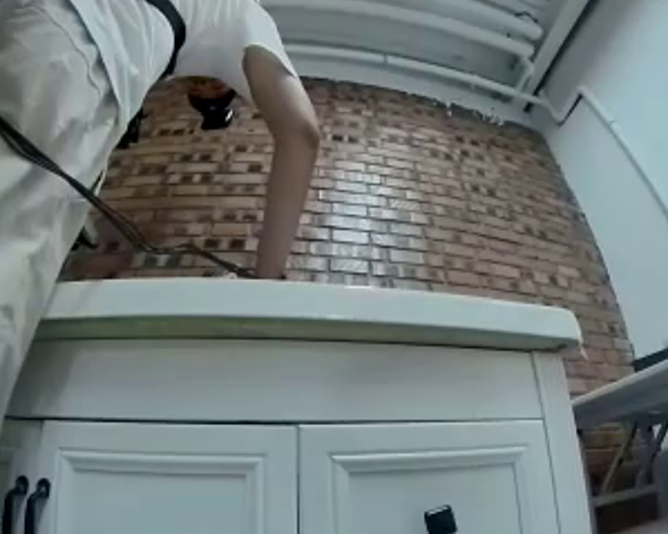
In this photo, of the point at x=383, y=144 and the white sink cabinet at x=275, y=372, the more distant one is the point at x=383, y=144.
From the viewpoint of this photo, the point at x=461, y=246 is 111.4 centimeters away.
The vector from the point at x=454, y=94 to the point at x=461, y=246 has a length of 111.5 centimeters.
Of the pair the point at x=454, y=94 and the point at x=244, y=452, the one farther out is the point at x=454, y=94.
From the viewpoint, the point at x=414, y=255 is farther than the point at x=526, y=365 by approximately 70.7 centimeters.
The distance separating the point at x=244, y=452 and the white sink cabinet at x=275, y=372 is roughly 9.0 centimeters.
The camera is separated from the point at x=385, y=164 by 134.1 centimeters.
